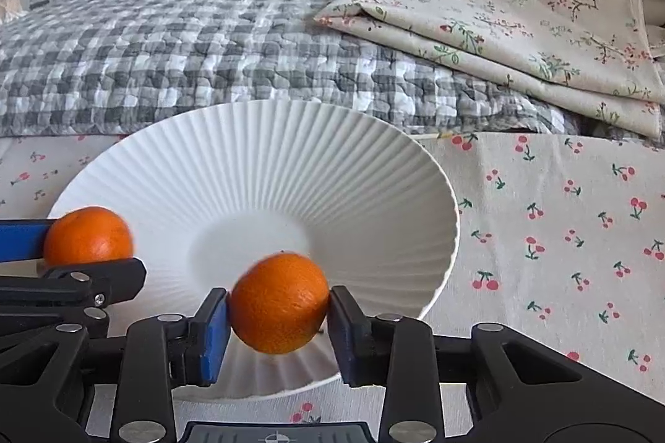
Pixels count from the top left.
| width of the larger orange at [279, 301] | 27 mm. |
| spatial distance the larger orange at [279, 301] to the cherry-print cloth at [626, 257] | 216 mm. |
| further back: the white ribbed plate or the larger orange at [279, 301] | The white ribbed plate. |
